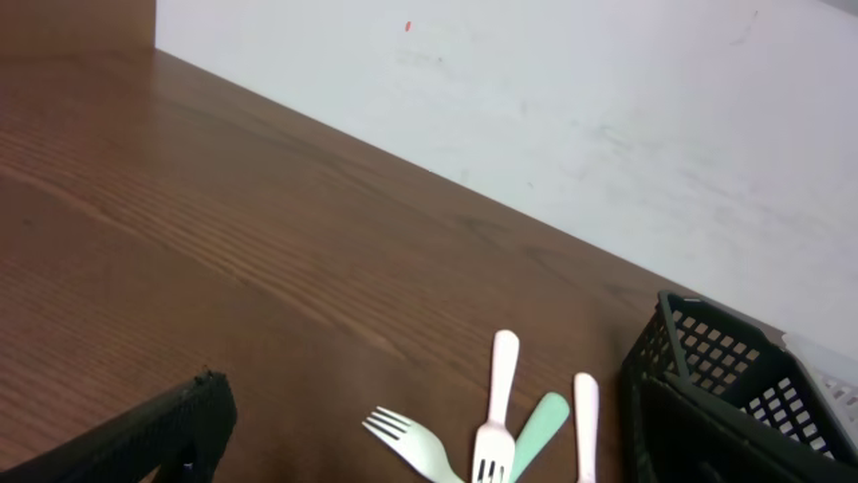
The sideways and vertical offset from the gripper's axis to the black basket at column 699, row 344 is 23 cm right and 17 cm down.
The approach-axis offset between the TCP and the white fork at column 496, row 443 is 14 cm.
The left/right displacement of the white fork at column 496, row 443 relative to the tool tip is 4 cm right.
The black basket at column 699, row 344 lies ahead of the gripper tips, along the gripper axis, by 23 cm.
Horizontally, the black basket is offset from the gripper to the right.
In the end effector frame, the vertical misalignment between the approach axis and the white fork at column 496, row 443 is 18 cm down.
